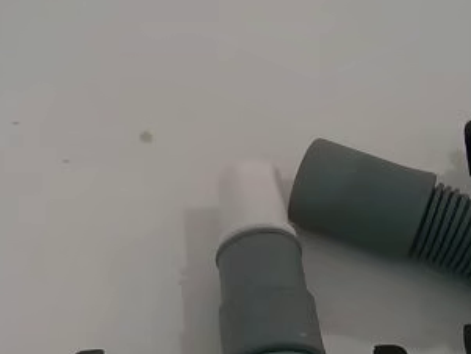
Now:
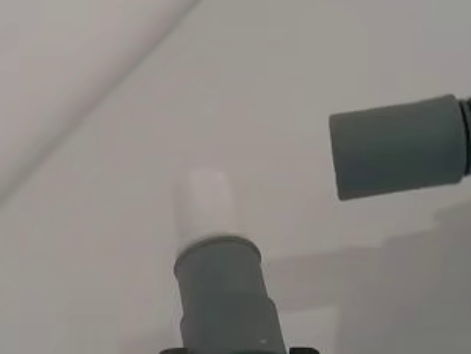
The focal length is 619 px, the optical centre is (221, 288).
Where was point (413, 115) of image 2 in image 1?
moved
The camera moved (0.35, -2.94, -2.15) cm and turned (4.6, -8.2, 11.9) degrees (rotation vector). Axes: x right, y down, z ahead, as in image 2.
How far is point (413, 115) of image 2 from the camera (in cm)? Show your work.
Same point in image 1: it moved, so can't triangulate
Depth ≈ 15.1 cm
